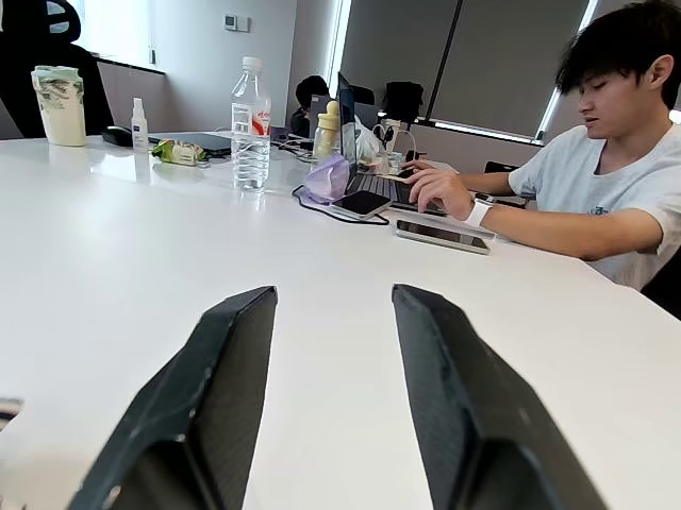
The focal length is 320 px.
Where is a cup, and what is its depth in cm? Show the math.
Location: (57, 85)
Endpoints: (57, 67), (59, 145)
Size in the image = sqrt((59 - 57)**2 + (145 - 67)**2) = 78 px
Actual size ~ 15.8 cm
Distance from the camera = focal length * actual size / size in the image = 320 * 15.8 / 78 = 64.8 cm
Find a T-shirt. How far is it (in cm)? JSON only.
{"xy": [559, 177], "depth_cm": 88.0}
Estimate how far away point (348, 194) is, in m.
0.721
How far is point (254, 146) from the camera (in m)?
0.613
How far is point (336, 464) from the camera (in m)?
0.180
